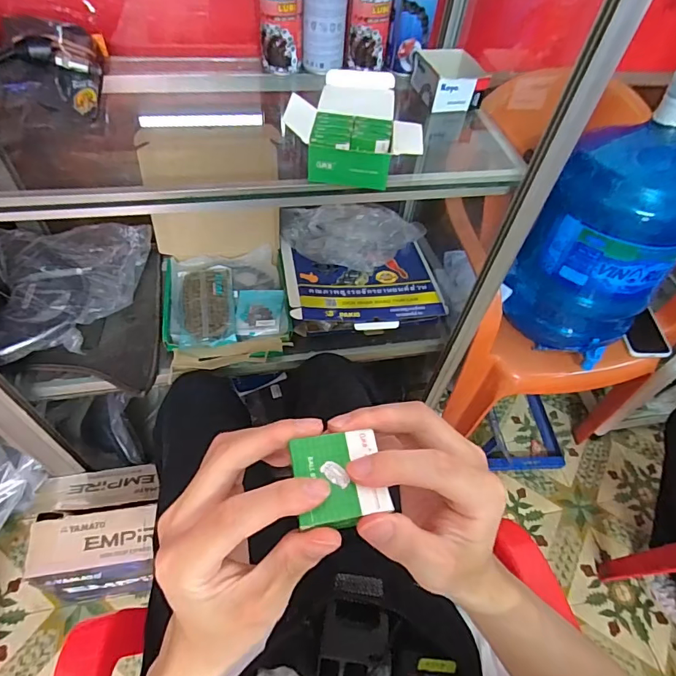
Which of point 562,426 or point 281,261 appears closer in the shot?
point 281,261

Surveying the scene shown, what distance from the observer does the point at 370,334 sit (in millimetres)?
848

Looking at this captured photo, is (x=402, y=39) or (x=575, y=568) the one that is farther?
(x=575, y=568)

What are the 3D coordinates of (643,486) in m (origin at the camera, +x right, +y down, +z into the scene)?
(0.800, 0.390, 1.165)

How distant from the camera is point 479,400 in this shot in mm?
906

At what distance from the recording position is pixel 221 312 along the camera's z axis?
83.2 cm

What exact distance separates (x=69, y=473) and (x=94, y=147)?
63.2cm

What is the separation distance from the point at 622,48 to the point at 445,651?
58.1cm

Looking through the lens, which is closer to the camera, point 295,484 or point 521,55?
point 295,484

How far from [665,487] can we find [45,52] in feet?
4.115

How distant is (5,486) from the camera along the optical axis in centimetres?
91.0

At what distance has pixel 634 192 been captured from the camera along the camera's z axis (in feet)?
2.209

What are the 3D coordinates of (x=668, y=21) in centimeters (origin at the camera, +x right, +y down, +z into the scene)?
(65.2, -62.5, 87.7)

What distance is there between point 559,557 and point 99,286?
3.776 feet

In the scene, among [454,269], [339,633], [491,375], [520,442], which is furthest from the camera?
[520,442]

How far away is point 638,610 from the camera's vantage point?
3.234 ft

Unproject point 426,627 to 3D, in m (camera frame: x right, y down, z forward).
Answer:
(0.081, 0.265, 0.406)

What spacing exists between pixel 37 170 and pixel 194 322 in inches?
15.42

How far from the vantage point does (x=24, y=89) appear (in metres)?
0.524

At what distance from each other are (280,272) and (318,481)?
0.719 meters

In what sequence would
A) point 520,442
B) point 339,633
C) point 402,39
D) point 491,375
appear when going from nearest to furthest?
point 339,633 < point 402,39 < point 491,375 < point 520,442

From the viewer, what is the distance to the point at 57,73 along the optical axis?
558 mm

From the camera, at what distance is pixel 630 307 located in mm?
796
